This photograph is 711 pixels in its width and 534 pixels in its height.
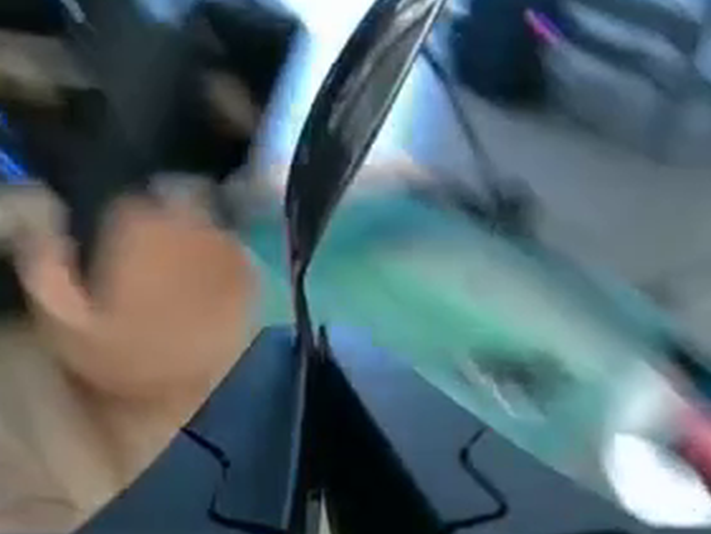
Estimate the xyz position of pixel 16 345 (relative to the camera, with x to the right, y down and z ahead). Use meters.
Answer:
(-0.233, 0.054, 0.545)

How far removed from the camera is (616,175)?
130.73 inches

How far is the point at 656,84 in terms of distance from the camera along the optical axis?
12.018 feet

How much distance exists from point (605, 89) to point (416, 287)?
333.0 centimetres

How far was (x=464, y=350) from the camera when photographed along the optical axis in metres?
0.63

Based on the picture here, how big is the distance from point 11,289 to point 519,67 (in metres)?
3.48

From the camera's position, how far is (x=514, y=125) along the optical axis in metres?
3.68

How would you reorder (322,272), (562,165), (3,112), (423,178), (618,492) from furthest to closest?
1. (562,165)
2. (423,178)
3. (322,272)
4. (618,492)
5. (3,112)

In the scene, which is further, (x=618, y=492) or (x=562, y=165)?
(x=562, y=165)

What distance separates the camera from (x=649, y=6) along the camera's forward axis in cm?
359.5

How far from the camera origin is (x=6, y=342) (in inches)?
21.36

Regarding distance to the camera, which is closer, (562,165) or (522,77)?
(562,165)

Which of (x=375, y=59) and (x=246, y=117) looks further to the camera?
(x=246, y=117)

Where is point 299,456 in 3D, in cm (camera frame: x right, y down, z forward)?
(-0.5, 1.7, 7.4)

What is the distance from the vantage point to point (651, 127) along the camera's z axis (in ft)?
11.88

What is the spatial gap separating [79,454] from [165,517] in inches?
17.58

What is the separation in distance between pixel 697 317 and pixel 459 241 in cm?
197.2

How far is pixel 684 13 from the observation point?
3.59 metres

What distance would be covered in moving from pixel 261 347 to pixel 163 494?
3.5 cm

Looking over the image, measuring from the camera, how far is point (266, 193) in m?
0.68

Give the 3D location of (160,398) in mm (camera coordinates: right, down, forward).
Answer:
(-125, 84, 520)

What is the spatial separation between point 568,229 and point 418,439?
2.89 metres

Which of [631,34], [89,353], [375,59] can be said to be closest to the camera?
[375,59]
